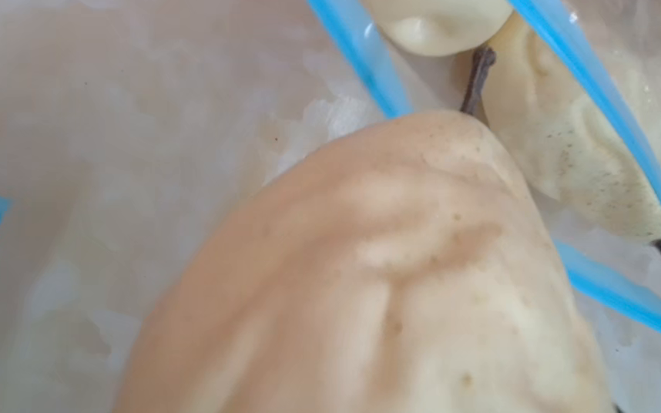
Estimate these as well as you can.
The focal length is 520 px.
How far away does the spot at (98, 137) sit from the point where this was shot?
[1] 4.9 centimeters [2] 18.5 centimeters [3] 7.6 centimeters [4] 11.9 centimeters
[2] 18.5 centimeters

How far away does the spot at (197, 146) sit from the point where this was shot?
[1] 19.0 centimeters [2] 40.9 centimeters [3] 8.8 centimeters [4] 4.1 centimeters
[1] 19.0 centimeters

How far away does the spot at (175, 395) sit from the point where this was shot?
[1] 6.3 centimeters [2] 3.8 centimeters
[1] 6.3 centimeters

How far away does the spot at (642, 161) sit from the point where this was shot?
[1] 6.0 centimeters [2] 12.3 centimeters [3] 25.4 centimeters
[2] 12.3 centimeters

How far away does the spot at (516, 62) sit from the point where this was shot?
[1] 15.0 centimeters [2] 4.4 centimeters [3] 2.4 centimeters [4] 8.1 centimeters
[1] 15.0 centimeters

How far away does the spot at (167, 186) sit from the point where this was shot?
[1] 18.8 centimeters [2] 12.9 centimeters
[1] 18.8 centimeters

